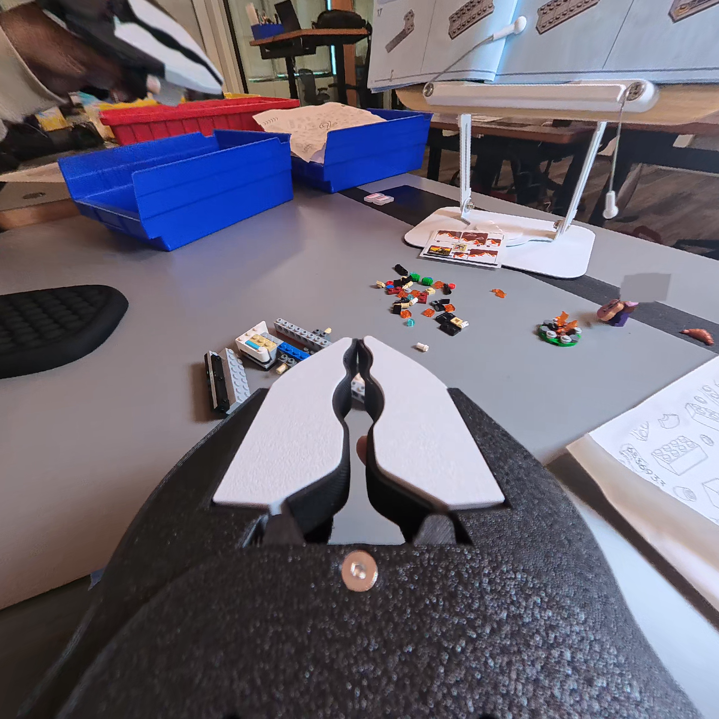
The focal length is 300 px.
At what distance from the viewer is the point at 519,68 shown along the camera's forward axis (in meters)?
0.282

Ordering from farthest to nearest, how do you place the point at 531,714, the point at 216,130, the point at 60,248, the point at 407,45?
1. the point at 216,130
2. the point at 60,248
3. the point at 407,45
4. the point at 531,714

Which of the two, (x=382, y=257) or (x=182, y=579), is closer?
(x=182, y=579)

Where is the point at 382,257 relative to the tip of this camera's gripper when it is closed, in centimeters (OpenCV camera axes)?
(3.0, -12.6, 25.2)

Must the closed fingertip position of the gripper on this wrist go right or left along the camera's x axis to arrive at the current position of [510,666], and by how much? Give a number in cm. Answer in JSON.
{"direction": "right", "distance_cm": 2.0}

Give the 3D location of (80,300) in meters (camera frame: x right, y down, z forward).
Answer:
(-0.289, -0.061, 0.312)

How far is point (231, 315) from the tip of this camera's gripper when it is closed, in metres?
0.221

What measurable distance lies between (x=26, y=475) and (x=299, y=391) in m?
0.230

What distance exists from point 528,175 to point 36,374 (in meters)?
1.904

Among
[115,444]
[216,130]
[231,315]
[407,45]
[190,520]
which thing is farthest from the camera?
[216,130]

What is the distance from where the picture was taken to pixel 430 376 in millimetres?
101

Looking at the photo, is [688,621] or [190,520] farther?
[688,621]

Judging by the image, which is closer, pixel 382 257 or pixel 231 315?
pixel 231 315

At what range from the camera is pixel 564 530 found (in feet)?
0.194

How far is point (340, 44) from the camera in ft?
8.533

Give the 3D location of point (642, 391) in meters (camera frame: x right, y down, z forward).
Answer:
(0.208, 0.024, 0.223)

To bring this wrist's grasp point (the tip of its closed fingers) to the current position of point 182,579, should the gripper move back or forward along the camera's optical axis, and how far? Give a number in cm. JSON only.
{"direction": "back", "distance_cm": 9.5}

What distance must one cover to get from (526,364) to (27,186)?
98.0 cm

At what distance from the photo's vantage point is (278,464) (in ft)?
0.236

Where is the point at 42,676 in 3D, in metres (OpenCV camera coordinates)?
(-0.125, 0.125, 0.119)

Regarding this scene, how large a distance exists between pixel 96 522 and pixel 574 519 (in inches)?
9.13

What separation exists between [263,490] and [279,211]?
572 mm

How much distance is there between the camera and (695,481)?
0.555 feet

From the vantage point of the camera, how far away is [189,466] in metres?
0.071

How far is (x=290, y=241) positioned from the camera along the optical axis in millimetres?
447

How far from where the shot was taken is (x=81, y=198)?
0.475m

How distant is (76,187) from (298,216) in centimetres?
33.8
